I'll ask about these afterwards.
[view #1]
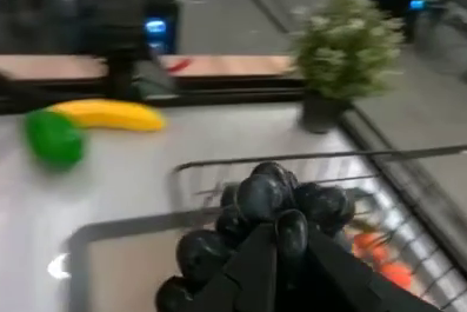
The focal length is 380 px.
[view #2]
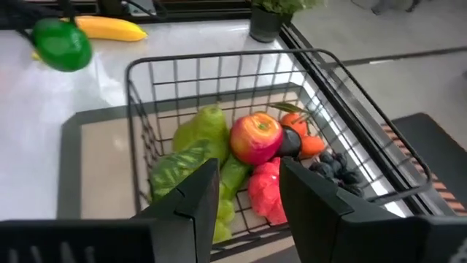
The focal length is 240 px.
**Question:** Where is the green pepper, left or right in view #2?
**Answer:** left

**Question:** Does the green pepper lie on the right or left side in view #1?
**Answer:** left

